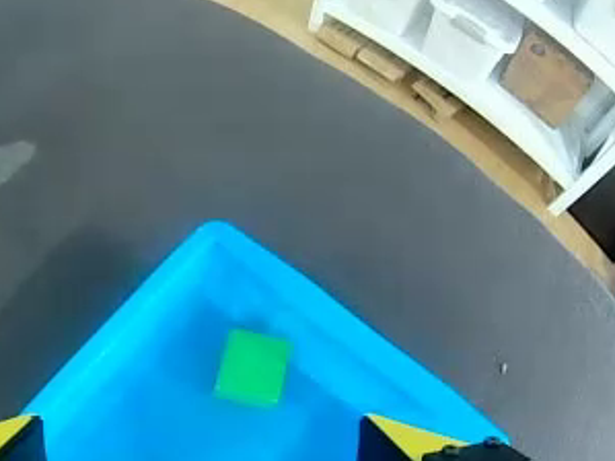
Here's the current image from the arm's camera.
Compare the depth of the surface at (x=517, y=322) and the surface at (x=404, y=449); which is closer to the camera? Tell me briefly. Looks like the surface at (x=404, y=449).
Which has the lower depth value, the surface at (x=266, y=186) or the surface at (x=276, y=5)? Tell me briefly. The surface at (x=266, y=186), it seems.
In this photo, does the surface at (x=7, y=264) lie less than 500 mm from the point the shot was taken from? yes
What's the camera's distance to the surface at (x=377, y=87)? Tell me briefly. 1449 mm or so.
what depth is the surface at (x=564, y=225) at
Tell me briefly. Roughly 1372 mm from the viewpoint.
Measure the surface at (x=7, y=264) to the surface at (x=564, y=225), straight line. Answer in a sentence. I'd say 1607 mm.
